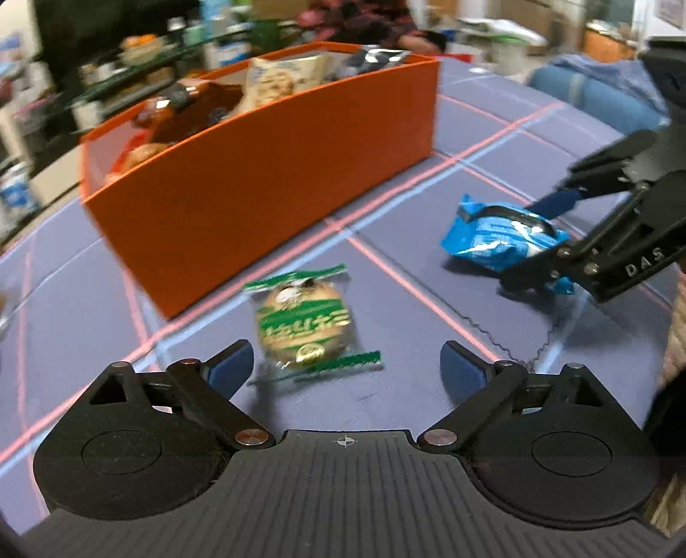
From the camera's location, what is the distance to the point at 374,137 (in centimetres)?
22.4

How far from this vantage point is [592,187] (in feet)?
0.59

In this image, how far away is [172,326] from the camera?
0.18 meters

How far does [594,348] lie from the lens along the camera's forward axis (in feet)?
0.48

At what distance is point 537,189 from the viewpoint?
253 millimetres

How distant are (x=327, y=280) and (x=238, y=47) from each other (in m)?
1.53

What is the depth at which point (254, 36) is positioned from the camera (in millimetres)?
1173

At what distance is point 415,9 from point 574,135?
6.523ft

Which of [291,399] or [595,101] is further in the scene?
[595,101]

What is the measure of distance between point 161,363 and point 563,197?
0.947 ft

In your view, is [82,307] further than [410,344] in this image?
Yes

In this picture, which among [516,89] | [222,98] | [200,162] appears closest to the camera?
[200,162]

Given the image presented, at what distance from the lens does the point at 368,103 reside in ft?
0.66

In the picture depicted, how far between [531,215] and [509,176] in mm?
105

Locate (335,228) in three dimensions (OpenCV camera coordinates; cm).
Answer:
(-1.0, -2.9, 22.6)

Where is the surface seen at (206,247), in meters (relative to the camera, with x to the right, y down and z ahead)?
(-0.085, -0.013, 0.176)

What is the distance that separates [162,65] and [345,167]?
1504mm

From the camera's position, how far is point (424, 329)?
0.554 ft

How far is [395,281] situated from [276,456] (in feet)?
0.49

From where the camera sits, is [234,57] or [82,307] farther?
[234,57]

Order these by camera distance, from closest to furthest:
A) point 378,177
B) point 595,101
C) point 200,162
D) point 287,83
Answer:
point 200,162 < point 287,83 < point 378,177 < point 595,101

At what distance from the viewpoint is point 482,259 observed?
0.18 m

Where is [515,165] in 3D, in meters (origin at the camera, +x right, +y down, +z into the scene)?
(0.167, -0.104, 0.281)
